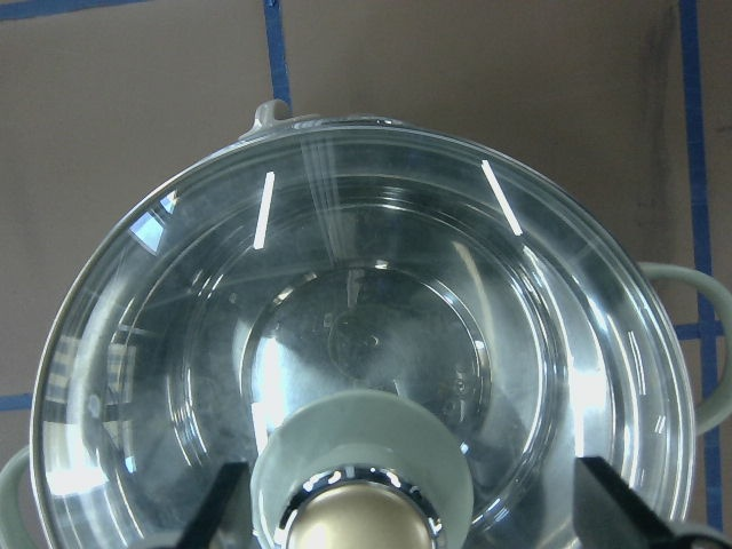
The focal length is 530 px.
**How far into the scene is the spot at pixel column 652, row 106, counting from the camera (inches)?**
12.2in

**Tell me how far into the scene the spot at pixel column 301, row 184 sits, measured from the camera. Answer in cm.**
20.2cm

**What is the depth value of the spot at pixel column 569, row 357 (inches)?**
8.7in

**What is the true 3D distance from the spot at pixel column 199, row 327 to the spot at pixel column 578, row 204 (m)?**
0.167m

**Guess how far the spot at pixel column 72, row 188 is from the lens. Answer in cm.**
32.0cm

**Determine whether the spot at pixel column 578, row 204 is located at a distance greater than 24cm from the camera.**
No

